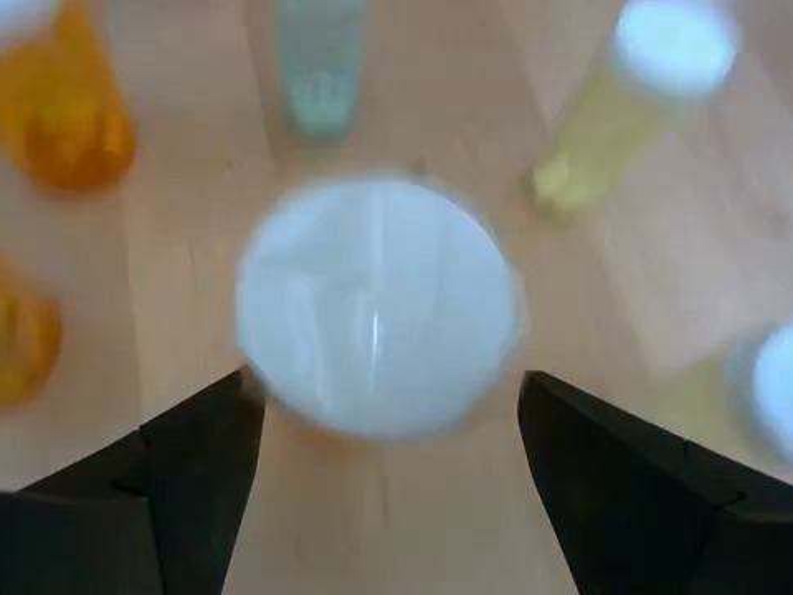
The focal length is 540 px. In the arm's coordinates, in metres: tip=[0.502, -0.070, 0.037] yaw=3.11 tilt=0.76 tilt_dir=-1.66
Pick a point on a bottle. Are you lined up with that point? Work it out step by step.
Bottle: pixel (12, 57)
Spot straight below the gripper: (394, 397)
Error right in the picture: about -0.082 m
Error up in the picture: about 0.067 m
Picture right, in the arm's axes = (cos(yaw), sin(yaw)) = (cos(3.11), sin(3.11)) = (-1.000, 0.032)
Picture up, in the arm's axes = (-sin(yaw), cos(yaw)) = (-0.032, -1.000)
Move = error right * picture right + error up * picture up = -0.082 * (-1.000, 0.032) + 0.067 * (-0.032, -1.000) = (0.080, -0.070) m
New position = tip + move = (0.502, -0.070) + (0.080, -0.070) = (0.582, -0.140) m
Length of the move = sqrt(0.080^2 + (-0.070)^2) = 0.106 m
Lined up (within 0.02 m)? 0.106 >= 0.02, so no
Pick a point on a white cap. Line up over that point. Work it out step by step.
White cap: pixel (382, 299)
Spot straight below the gripper: (394, 397)
Error right in the picture: about -0.005 m
Error up in the picture: about 0.011 m
Picture right, in the arm's axes = (cos(yaw), sin(yaw)) = (cos(3.11), sin(3.11)) = (-1.000, 0.032)
Picture up, in the arm's axes = (-sin(yaw), cos(yaw)) = (-0.032, -1.000)
Move = error right * picture right + error up * picture up = -0.005 * (-1.000, 0.032) + 0.011 * (-0.032, -1.000) = (0.005, -0.011) m
New position = tip + move = (0.502, -0.070) + (0.005, -0.011) = (0.507, -0.081) m
Length of the move = sqrt(0.005^2 + (-0.011)^2) = 0.012 m
Lined up to begin with (within 0.02 m)? 0.012 < 0.02, so yes
